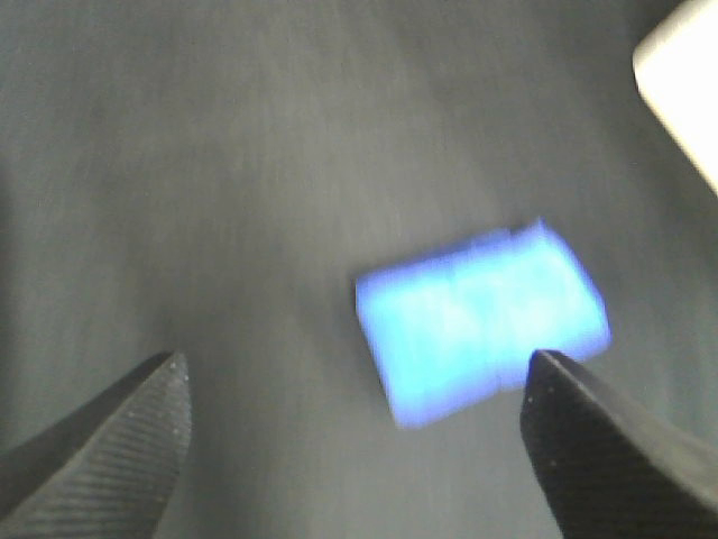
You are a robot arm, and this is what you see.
Query: For this image, is the camera closer to pixel (x=516, y=190) or not, when compared with pixel (x=297, y=476)? (yes/no)
Result: No
Query: For this image, is the camera closer to pixel (x=156, y=163) or not, when compared with pixel (x=668, y=55)? (yes/no)
Result: Yes
Query: Estimate the distance between the camera and pixel (x=259, y=339).
Result: Around 42.4 centimetres
Query: Depth of pixel (x=236, y=51) from the viewer?
Result: Around 47.0 centimetres
Query: What's the distance from my viewpoint to pixel (x=351, y=218)?
Result: Around 46.2 centimetres
Query: Tell me how far it is between pixel (x=351, y=218) and pixel (x=259, y=339).
Result: Around 12.4 centimetres
